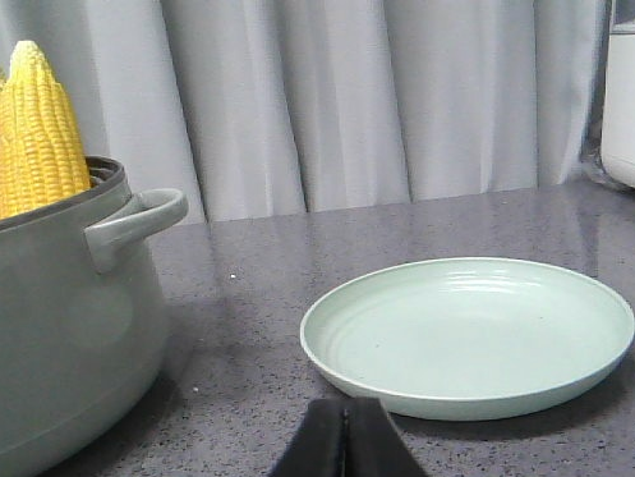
If you cut the picture in two and binned the half with the corn cobs, which half, right or left, did you bin?
(A) left
(B) right
Answer: (A)
Would pushing the corn cobs toward the gripper mean moving it leftward in the camera's view?
(A) yes
(B) no
Answer: (B)
After turning this image 90 degrees to the right, is the green plate near 468,335 in the bottom or top half?
(A) bottom
(B) top
Answer: (A)
